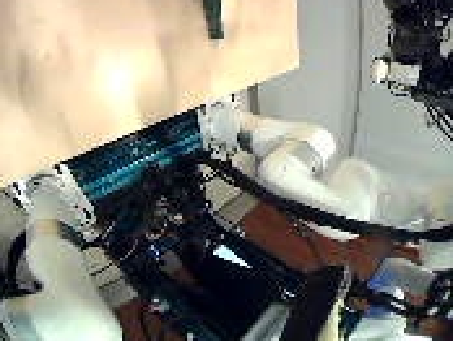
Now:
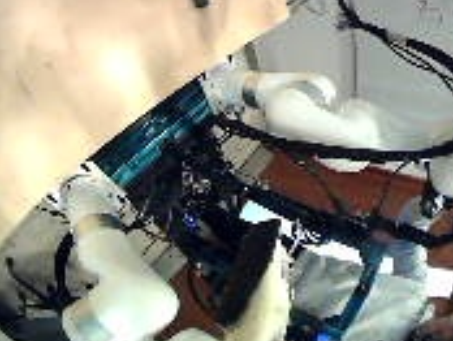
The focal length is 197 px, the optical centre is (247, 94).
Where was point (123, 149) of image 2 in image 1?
[102, 162]
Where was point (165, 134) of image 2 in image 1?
[149, 158]
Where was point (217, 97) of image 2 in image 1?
[211, 133]
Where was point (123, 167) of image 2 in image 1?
[97, 181]
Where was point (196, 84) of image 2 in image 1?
[193, 115]
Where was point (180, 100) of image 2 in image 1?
[173, 127]
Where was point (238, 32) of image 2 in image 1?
[246, 72]
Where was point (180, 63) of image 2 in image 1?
[181, 91]
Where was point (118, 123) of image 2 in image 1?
[104, 135]
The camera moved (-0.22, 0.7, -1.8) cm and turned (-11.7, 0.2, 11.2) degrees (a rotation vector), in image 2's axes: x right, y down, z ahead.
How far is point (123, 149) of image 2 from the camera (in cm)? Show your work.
Match in image 1: (102, 162)
Lens distortion: too large to triangulate
Depth by eye ≈ 38.8 cm
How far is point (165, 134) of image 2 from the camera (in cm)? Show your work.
Match in image 1: (149, 158)
Lens distortion: too large to triangulate
Depth by eye ≈ 46.7 cm
